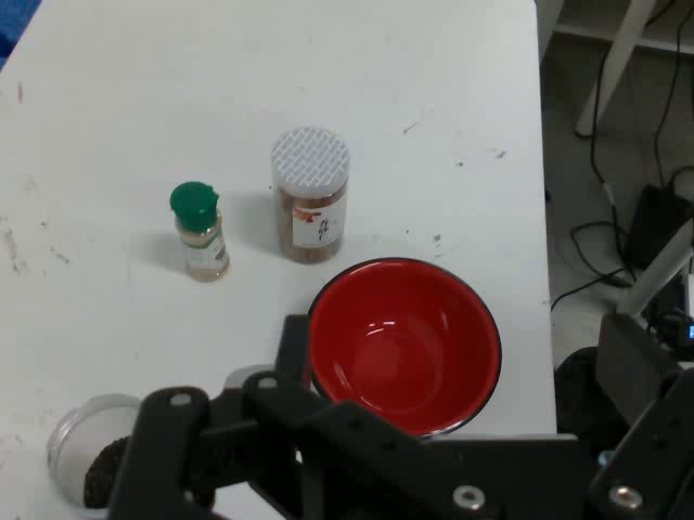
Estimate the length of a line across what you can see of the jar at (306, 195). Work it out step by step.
True span: about 5.8 cm
Opposite edges: (274, 195), (345, 195)
Span in pixels = 345 - 274 = 71 px
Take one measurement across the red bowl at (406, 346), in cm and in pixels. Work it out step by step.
True span: about 15.2 cm
Opposite edges: (313, 301), (496, 382)
Span in pixels = sqrt((496 - 313)^2 + (382 - 301)^2) = 200 px
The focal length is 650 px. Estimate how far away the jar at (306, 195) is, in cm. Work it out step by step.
Distance from the camera = focal length * true span / span in pixels = 650 * 5.8 / 71 = 53.1 cm
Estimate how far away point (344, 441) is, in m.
0.110
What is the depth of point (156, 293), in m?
0.580
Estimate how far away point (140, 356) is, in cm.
54.8
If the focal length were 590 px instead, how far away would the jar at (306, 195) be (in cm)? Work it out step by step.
Distance from the camera = focal length * true span / span in pixels = 590 * 5.8 / 71 = 48.2 cm
